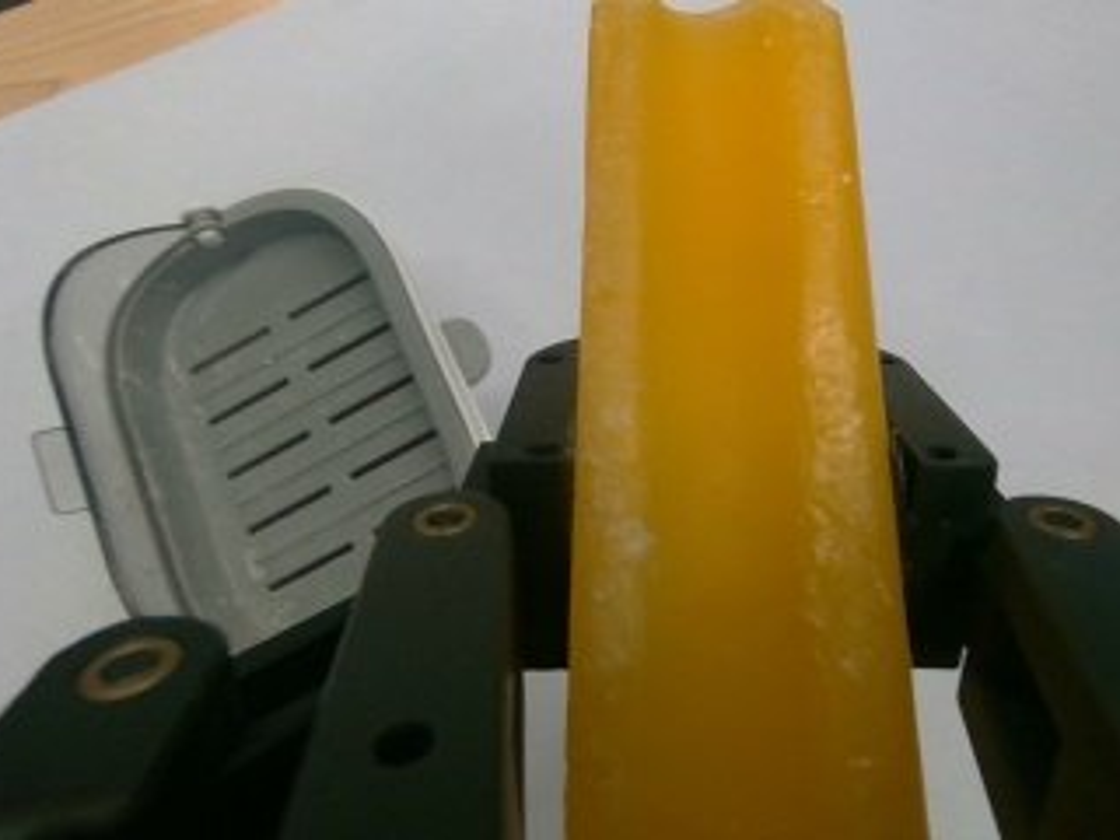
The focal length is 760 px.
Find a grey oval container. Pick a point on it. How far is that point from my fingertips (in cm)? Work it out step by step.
Where the fingertips would meet: at (695, 387), depth ≈ 10.8 cm
Grey oval container: at (267, 400), depth ≈ 20.3 cm
Forward = object depth − fingertip depth = 20.3 − 10.8 = 9.5 cm
Right of the fingertips ≈ -11.0 cm
Down from the fingertips ≈ -0.1 cm
Distance = √(forward² + right² + down²) = √(9.5² + (-11.0)² + (-0.1)²) = 14.5 cm
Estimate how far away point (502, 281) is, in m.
0.255
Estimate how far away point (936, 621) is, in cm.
8.6
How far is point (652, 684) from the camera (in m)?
0.071
